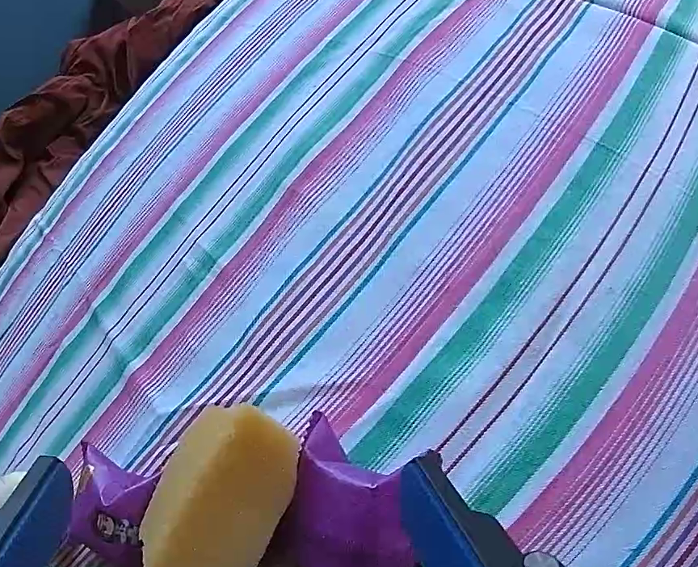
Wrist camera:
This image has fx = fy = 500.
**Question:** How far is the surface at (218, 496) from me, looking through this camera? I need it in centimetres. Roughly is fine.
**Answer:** 14cm

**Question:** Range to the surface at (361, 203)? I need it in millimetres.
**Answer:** 235mm

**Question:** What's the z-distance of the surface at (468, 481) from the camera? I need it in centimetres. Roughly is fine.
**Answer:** 16cm

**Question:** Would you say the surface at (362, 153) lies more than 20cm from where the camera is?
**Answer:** Yes

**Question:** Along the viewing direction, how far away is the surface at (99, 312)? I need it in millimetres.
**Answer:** 279mm

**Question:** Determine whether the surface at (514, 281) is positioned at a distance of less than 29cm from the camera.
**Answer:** Yes

